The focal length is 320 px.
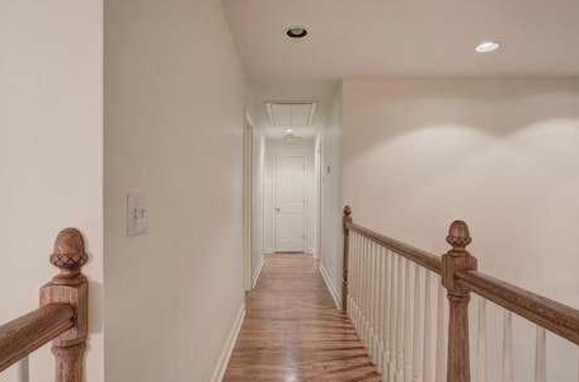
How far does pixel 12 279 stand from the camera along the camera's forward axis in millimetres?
730

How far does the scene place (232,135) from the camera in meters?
2.55

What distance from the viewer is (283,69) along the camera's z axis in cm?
314

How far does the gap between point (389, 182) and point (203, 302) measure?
7.59ft

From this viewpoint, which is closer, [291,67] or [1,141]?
[1,141]

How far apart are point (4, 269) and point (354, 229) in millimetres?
2406

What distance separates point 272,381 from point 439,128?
2794mm

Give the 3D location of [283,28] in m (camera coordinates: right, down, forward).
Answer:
(-0.05, -1.17, 2.38)

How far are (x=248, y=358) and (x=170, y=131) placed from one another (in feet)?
5.73

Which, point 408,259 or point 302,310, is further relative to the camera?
point 302,310

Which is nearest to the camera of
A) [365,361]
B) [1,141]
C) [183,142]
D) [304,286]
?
[1,141]

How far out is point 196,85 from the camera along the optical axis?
1.51 metres

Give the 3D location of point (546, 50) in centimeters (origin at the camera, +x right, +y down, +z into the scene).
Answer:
(214, -117, 278)

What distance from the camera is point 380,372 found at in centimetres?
203

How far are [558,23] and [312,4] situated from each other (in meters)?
1.77

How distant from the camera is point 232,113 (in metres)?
2.56

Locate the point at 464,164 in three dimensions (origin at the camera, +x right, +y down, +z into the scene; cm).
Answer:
(176, -26, 332)

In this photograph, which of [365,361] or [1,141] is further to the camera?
[365,361]

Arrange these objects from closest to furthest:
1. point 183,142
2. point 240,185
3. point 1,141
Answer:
point 1,141
point 183,142
point 240,185

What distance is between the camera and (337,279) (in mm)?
3556

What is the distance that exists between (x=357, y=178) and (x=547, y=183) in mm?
1929

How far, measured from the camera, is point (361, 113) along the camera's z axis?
3332 mm

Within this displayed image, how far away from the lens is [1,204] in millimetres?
728
